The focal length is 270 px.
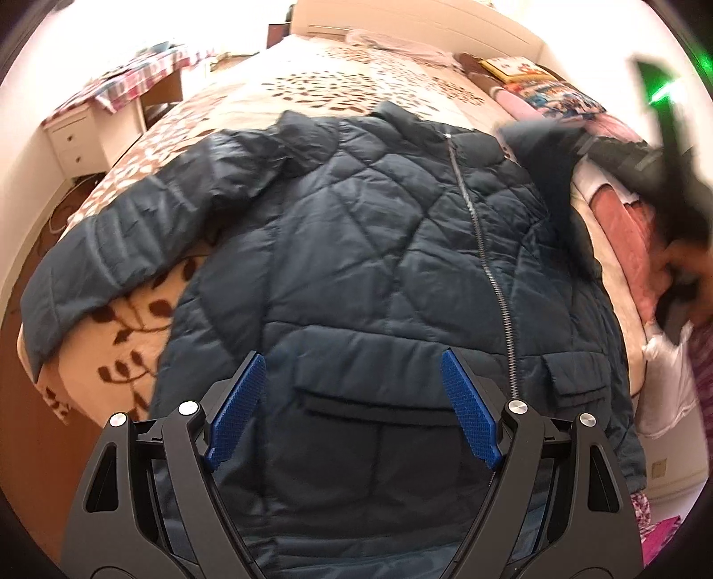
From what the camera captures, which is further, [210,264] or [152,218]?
[152,218]

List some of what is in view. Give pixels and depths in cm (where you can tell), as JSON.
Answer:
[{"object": "jacket", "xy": [356, 249], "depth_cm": 22.2}, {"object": "headboard", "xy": [424, 22]}, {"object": "bedspread", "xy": [311, 89], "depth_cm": 50.5}, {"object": "flapped pocket", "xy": [379, 401], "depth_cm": 15.8}]

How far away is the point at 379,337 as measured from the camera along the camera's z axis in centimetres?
18.1

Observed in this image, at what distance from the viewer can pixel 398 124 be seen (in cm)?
36.7

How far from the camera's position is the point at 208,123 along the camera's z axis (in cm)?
36.8

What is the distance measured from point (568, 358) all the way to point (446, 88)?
0.953 meters

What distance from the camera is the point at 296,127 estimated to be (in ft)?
0.992

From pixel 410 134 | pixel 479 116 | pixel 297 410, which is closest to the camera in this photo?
pixel 297 410

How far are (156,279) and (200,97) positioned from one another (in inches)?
21.32

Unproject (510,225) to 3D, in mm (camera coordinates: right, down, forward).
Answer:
(208, -80, 313)

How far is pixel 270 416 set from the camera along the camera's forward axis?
0.147 meters

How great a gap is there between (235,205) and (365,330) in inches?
5.93

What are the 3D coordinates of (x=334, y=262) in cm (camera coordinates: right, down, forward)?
(-1.4, -1.8, 21.0)

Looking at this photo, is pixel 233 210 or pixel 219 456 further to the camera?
pixel 233 210

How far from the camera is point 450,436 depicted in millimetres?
162

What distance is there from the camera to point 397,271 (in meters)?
0.220

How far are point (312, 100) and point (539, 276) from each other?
0.513 m

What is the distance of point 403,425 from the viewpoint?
16.0cm
